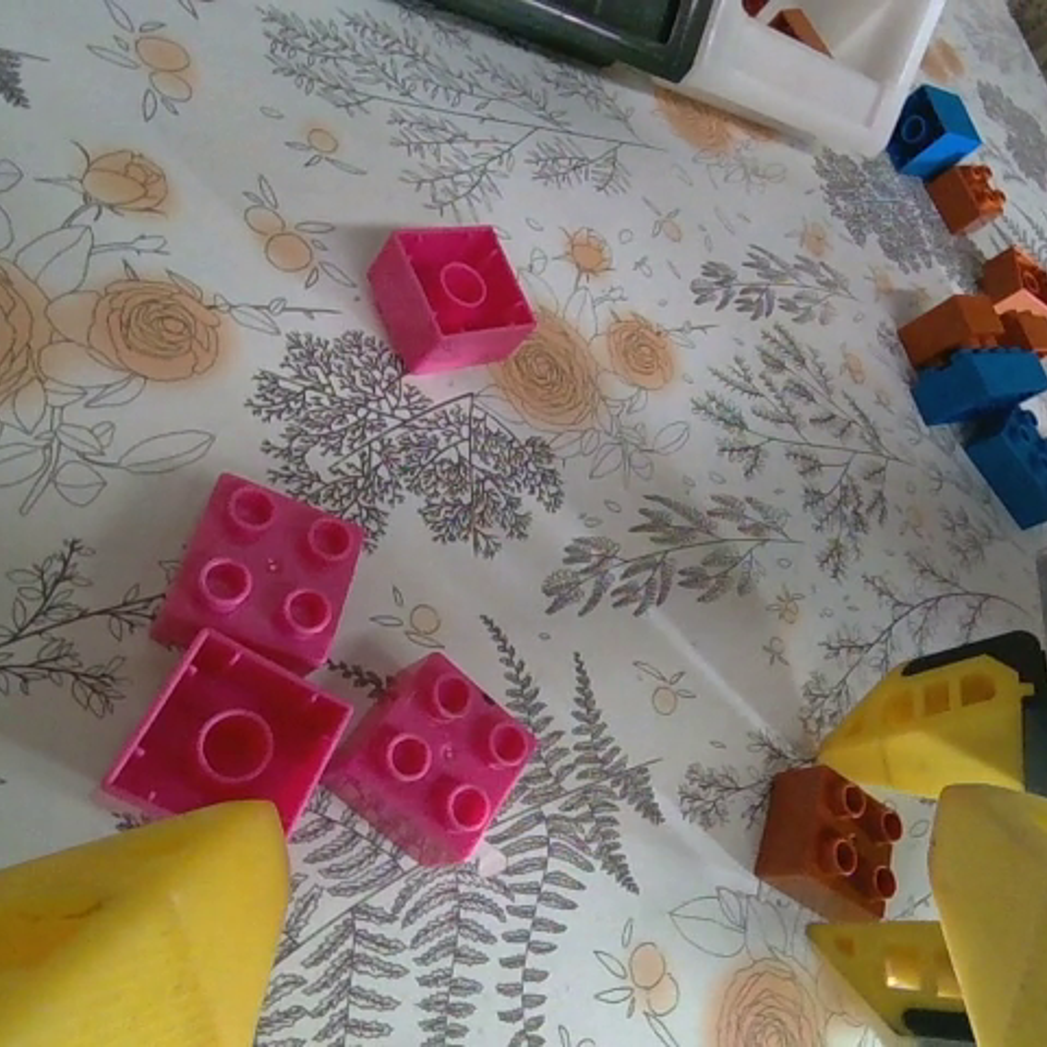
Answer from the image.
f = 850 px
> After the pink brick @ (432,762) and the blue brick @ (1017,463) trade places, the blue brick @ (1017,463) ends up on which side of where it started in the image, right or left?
left
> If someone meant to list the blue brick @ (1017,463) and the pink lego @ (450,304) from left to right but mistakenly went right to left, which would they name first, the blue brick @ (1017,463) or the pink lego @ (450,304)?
the blue brick
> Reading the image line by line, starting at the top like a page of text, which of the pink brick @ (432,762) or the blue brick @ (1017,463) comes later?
the pink brick
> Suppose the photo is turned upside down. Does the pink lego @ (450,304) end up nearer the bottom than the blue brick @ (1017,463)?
yes
